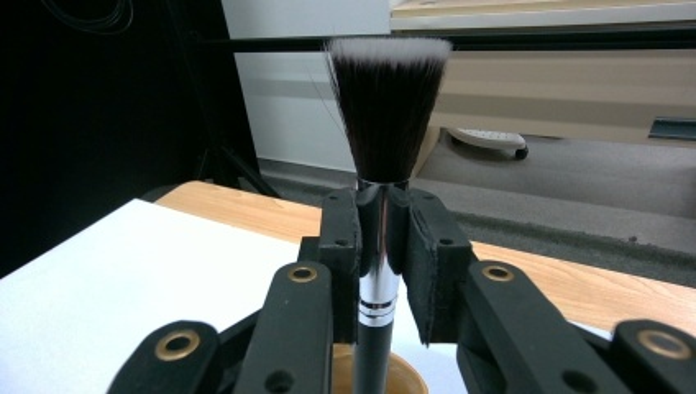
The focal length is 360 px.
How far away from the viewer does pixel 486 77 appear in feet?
4.034

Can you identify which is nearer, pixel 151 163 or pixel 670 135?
pixel 670 135

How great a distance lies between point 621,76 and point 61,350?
1.396 metres

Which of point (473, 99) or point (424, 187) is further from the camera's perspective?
point (424, 187)

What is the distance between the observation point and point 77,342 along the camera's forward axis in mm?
326

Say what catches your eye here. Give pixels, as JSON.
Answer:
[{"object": "upright black makeup brush", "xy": [386, 123]}]

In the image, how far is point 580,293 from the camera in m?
0.336

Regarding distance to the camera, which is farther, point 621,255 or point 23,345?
point 621,255

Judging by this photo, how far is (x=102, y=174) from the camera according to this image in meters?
1.245

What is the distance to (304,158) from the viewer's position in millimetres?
1734

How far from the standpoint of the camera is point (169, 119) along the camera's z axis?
4.606 feet

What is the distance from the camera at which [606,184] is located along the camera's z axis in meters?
1.517

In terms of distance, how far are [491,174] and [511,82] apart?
22.26 inches

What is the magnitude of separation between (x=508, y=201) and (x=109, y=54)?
5.217 feet

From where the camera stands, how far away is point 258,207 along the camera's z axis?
52.1 cm

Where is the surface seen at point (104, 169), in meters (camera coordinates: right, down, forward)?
(-0.854, -0.094, 1.245)

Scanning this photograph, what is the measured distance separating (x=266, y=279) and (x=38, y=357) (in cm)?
20.7

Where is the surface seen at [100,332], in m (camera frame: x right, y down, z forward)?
(-0.232, 0.128, 0.333)
